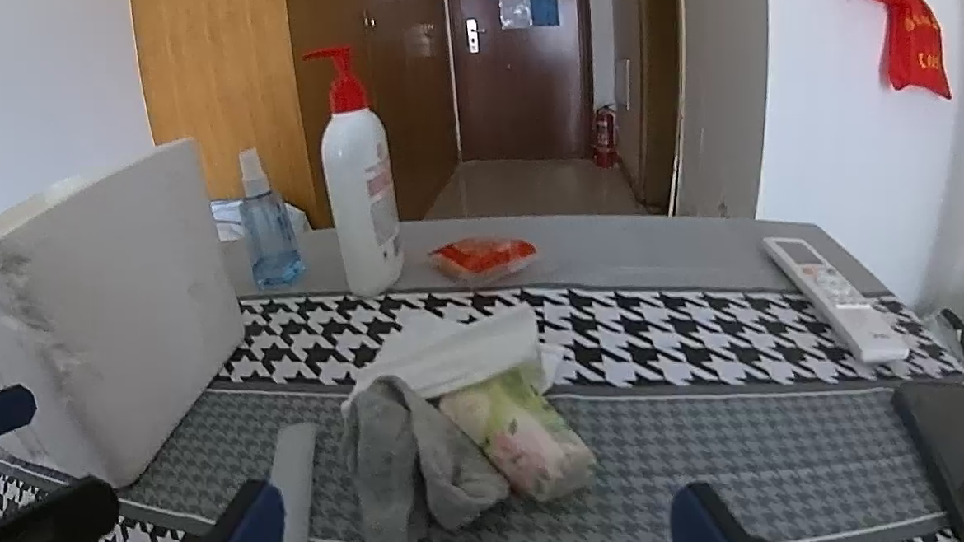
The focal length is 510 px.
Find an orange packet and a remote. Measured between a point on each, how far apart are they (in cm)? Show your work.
Orange packet: pixel (484, 259), depth ≈ 39.1 cm
Remote: pixel (835, 296), depth ≈ 31.1 cm
Difference across the image ≈ 26.6 cm
Depth difference = 39.1 - 31.1 = 8.0 cm
Straight-line distance = √(difference across the image² + depth difference²) = √(26.6² + 8.0²) = 27.8 cm
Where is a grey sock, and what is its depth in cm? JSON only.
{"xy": [423, 460], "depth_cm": 19.7}
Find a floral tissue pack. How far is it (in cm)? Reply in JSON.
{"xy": [526, 436], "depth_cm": 21.5}
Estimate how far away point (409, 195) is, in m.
2.460
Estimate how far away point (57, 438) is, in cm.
21.6
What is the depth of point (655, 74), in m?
2.269
